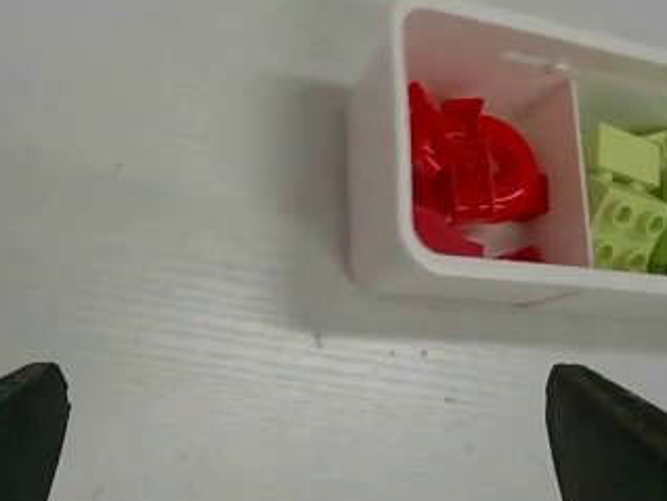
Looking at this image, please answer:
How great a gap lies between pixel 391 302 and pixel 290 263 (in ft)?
0.14

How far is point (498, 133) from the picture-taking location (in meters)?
0.32

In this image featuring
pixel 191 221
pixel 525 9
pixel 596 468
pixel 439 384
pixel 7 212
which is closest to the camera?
pixel 596 468

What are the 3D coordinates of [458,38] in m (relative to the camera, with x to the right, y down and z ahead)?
(0.044, -0.075, 0.293)

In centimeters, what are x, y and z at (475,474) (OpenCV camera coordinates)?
(5.4, 8.5, 30.7)

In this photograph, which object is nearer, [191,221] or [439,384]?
[191,221]

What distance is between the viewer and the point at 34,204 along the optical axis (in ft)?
0.89

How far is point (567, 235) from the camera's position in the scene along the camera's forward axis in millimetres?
314

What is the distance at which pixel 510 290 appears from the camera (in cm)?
28.6

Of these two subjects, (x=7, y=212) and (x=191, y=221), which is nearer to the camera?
(x=7, y=212)

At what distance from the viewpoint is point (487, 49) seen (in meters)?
0.30

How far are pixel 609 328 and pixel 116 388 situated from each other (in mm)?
207

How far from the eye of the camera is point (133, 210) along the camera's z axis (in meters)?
0.28

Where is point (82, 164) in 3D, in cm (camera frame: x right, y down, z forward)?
(-8.5, -2.9, 28.1)

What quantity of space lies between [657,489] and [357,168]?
8.47 inches

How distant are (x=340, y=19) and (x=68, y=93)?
4.51 inches

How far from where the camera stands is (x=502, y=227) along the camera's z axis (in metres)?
0.34

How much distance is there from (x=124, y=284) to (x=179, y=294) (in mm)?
19

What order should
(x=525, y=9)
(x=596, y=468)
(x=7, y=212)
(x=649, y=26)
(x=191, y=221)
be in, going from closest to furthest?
(x=596, y=468) → (x=7, y=212) → (x=191, y=221) → (x=525, y=9) → (x=649, y=26)

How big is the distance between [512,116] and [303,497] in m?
0.18

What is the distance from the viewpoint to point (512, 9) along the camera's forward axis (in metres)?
0.38

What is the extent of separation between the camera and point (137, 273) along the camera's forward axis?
27.8cm

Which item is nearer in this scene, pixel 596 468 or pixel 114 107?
pixel 596 468
